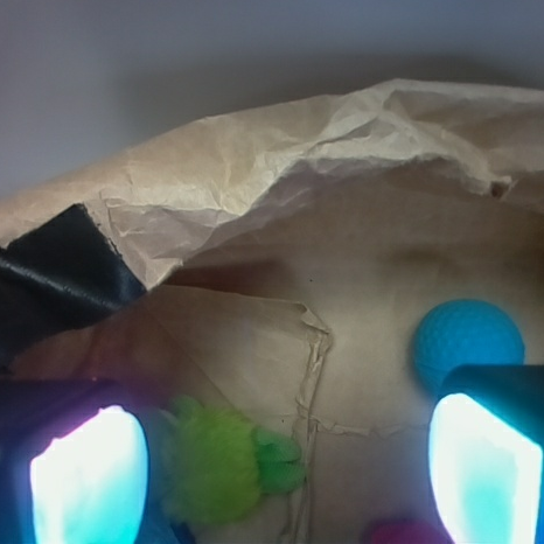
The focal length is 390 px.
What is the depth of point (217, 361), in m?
0.17
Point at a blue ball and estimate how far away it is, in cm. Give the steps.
Position in the image: (466, 330)
Edges: (412, 358), (512, 323)
Apparent size = sqrt((512 - 412)^2 + (358 - 323)^2) = 106 px
Real size: about 3.8 cm
Depth = focal length * real size / apparent size = 390 * 3.8 / 106 = 14.0 cm
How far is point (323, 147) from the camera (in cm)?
7.4
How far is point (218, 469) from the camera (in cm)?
13.6
